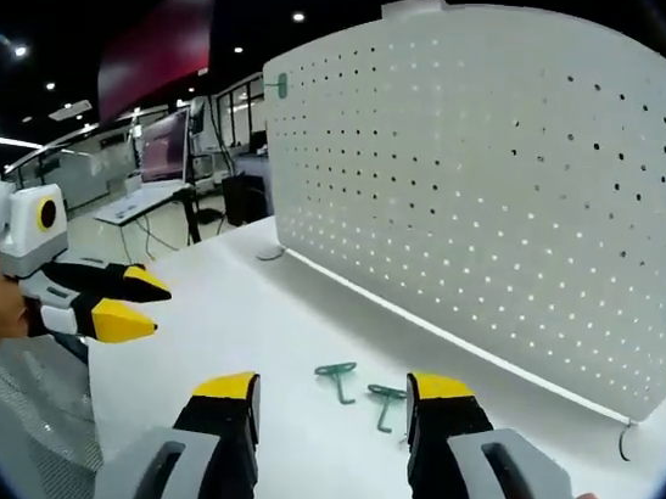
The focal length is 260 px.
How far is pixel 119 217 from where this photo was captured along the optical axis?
506mm

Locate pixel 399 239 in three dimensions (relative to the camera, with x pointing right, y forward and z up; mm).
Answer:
(79, 297, 12)

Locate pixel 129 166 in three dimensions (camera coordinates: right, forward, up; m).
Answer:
(-4.309, 3.978, 1.803)

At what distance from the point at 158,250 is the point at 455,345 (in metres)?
3.088

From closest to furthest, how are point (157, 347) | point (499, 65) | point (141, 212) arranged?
point (499, 65) < point (157, 347) < point (141, 212)

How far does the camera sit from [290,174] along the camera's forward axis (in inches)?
16.33

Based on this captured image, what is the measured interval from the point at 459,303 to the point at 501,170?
15.2 cm

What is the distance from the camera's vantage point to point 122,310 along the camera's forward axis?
0.424 ft

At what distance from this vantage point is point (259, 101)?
447.3cm

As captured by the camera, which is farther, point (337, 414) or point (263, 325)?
point (263, 325)

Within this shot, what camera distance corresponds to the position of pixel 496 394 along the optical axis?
202mm

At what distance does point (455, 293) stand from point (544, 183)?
155mm

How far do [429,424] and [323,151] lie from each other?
1.112ft

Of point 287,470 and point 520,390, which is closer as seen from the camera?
point 287,470

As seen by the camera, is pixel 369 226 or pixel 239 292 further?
pixel 239 292

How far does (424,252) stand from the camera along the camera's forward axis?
0.278 metres

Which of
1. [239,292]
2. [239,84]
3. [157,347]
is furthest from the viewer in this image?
[239,84]

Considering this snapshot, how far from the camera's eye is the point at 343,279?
41.8 centimetres

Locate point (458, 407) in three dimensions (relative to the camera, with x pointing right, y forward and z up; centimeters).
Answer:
(4.2, 6.6, -5.2)

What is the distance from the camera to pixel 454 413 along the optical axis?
0.208ft

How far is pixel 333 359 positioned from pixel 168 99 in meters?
0.861

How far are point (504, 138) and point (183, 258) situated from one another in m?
0.595

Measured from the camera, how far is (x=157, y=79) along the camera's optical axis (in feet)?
1.529
